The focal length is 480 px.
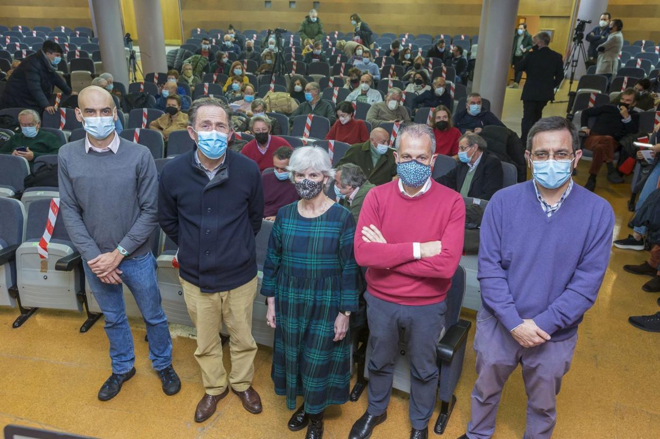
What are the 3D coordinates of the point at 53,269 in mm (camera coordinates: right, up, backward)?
(-2044, -369, -3539)

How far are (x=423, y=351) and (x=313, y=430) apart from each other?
30.1 inches

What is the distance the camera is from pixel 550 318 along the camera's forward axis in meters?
2.06

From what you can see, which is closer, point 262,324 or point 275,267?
point 275,267

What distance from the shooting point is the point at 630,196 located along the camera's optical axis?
627 centimetres

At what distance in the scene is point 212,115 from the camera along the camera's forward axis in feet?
8.04

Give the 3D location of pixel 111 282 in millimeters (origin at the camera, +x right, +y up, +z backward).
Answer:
(-1232, -354, -2707)

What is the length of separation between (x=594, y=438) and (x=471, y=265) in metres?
1.29

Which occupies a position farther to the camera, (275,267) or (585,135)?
(585,135)

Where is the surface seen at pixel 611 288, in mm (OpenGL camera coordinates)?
(2465, -604, -4195)

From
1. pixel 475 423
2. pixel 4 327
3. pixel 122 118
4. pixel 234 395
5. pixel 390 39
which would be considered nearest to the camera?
pixel 475 423

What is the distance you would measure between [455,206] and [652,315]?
2.50 metres

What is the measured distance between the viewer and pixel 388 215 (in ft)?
7.64

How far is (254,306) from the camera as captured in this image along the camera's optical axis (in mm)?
3201

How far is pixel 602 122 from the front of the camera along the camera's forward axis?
6.73 metres

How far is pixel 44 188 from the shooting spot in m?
4.21

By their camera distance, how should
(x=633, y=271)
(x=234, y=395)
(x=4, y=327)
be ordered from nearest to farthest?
(x=234, y=395)
(x=4, y=327)
(x=633, y=271)

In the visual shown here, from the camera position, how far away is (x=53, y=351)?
3.40 metres

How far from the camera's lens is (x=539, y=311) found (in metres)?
2.14

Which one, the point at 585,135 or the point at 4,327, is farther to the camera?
the point at 585,135

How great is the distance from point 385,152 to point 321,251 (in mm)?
2834

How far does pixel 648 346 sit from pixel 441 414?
1.77 m

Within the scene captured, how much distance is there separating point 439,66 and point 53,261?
33.5 feet
